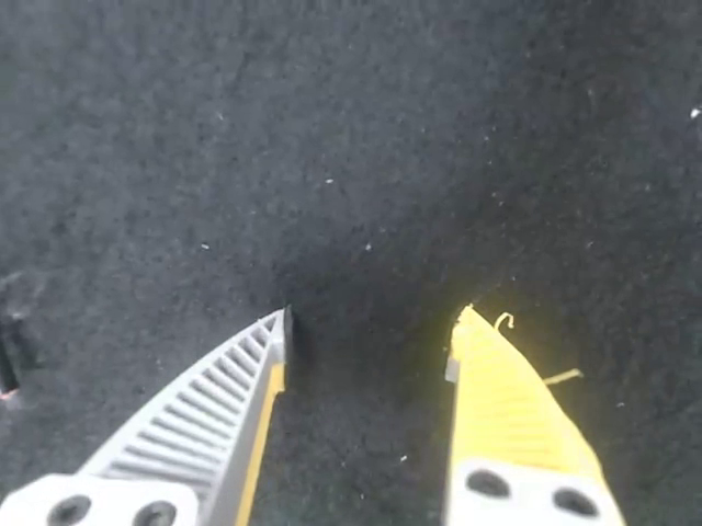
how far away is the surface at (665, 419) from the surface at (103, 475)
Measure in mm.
about 139 mm
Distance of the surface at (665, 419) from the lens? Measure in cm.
about 13.6 cm
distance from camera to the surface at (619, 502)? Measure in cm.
about 14.0 cm
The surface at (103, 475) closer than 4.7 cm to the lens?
no
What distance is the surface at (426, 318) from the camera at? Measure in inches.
about 4.8 in
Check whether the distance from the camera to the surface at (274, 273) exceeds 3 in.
yes
